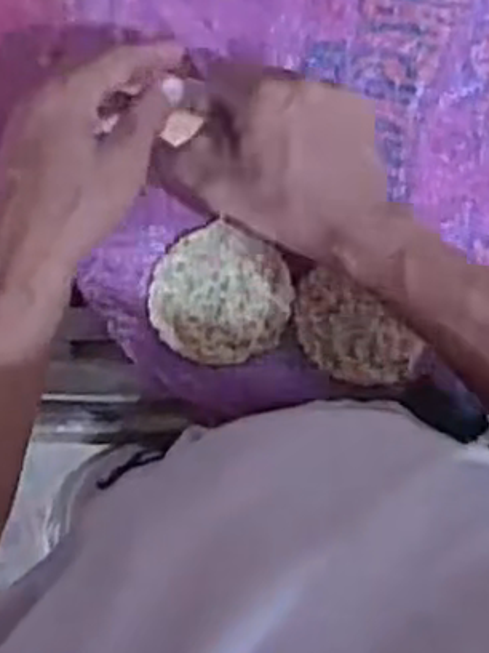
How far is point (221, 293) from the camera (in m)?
0.620
